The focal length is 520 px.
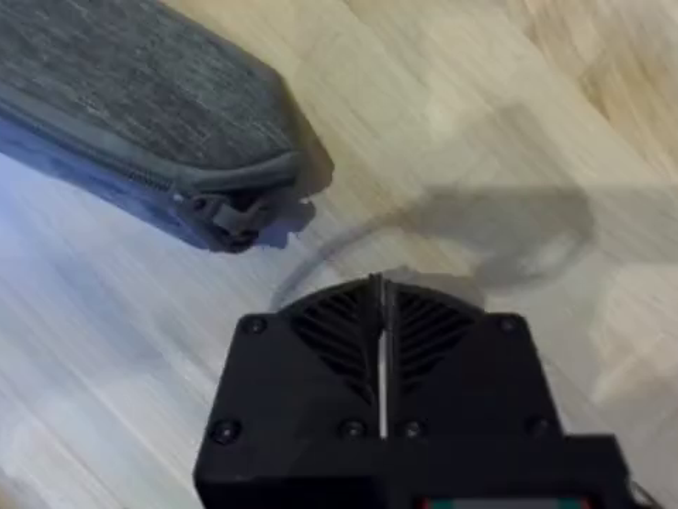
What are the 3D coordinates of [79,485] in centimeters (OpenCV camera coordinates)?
(-14.6, 13.1, 30.6)

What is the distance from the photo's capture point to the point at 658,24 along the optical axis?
0.692 ft

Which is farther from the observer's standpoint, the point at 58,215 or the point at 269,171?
the point at 58,215

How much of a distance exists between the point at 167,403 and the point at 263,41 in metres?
0.19

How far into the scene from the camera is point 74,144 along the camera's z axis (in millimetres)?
176

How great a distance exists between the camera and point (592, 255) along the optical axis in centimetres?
23.1

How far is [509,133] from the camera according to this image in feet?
0.76

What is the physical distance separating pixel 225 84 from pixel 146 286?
0.13 metres

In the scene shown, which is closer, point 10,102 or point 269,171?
point 10,102

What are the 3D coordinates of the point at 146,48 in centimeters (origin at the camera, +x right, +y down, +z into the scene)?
(-6.9, -7.5, 19.1)

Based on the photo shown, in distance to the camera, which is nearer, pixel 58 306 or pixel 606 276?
pixel 606 276

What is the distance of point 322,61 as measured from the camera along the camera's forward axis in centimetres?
24.2

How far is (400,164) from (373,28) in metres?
0.06

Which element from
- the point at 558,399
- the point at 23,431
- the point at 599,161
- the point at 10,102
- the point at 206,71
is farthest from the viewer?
the point at 23,431

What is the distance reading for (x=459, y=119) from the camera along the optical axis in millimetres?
234

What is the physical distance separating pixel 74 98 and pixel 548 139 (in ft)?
0.62

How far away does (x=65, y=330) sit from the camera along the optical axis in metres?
0.29

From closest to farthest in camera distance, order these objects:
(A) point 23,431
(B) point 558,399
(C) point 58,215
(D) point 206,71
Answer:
(D) point 206,71 → (B) point 558,399 → (C) point 58,215 → (A) point 23,431

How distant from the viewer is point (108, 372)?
0.955 ft

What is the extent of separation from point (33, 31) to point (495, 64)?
0.18 metres

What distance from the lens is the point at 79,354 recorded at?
0.29m

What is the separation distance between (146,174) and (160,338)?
12.6 centimetres

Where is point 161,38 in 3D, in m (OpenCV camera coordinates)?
(-0.066, -0.080, 0.197)
